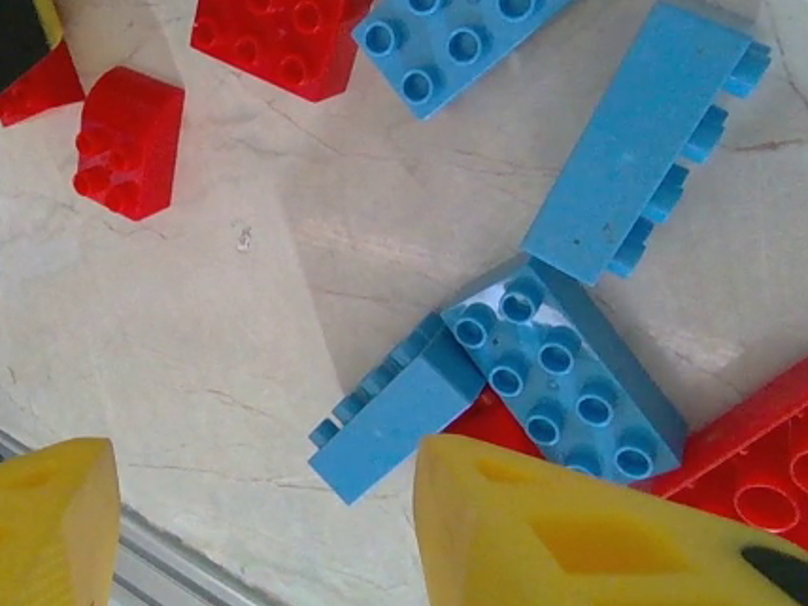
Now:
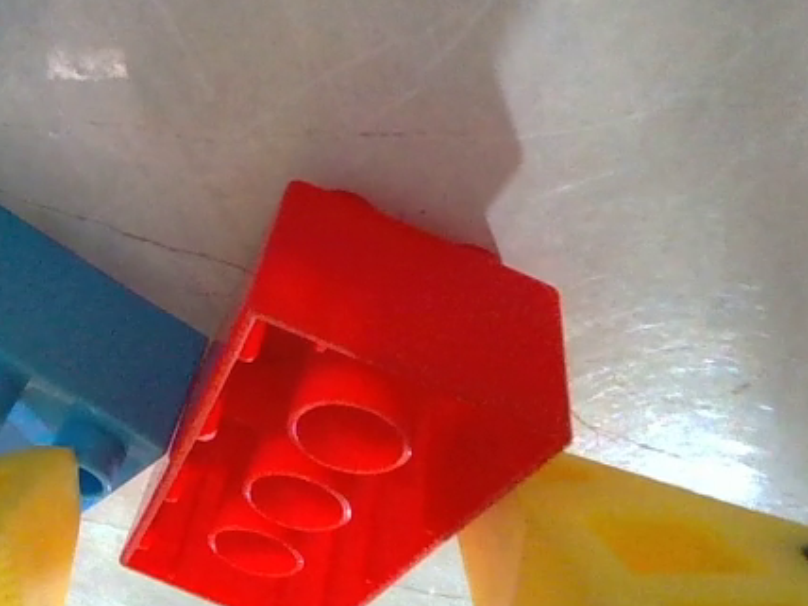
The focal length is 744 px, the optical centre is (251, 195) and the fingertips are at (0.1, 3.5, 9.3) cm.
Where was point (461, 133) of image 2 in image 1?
out of view
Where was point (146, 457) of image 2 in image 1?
[670, 459]
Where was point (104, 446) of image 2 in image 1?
[648, 444]
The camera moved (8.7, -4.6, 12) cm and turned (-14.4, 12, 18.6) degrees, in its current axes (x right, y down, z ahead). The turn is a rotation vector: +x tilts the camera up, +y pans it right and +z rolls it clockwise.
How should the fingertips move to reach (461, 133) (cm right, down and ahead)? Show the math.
Match in image 1: out of view, so can't triangulate
Estimated depth ≈ 7.6 cm
Right of the camera = (x − centre x) × depth / focal length = (461 − 251) × 7.6 / 744 = 2.1 cm
Down from the camera = (y − centre y) × depth / focal length = (133 − 195) × 7.6 / 744 = -0.6 cm
From the fingertips = (right, down, depth) − fingertips = (2.1, -0.6, 7.6) − (0.1, 3.5, 9.3) = (2.0, -4.1, -1.7) cm
Between the fingers? no
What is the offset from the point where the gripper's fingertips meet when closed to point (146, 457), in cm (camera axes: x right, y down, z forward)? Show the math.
Match in image 1: (670, 459)
Lens distortion: small
Without the rotation = (670, 459) rotated by (14.4, -12, -18.6) degrees = (501, 146)
Shift in x = 501 − 146 = 355 px
Pixels from centre = 501 − 251 = 250 px
Depth = (focal length × move right − pixels from centre × move ahead) / shift = (744 × 8.7 − 250 × 12) / 355 = (6472.8 − 3000) / 355 = 3472.8 / 355 = 9.8 cm
Right of the camera = (x − centre x) × depth / focal length = (146 − 251) × 9.8 / 744 = -1.4 cm
Down from the camera = (y − centre y) × depth / focal length = (457 − 195) × 9.8 / 744 = 3.5 cm
From the fingertips = (right, down, depth) − fingertips = (-1.4, 3.5, 9.8) − (0.1, 3.5, 9.3) = (-1.5, 0.0, 0.5) cm
Between the fingers? yes
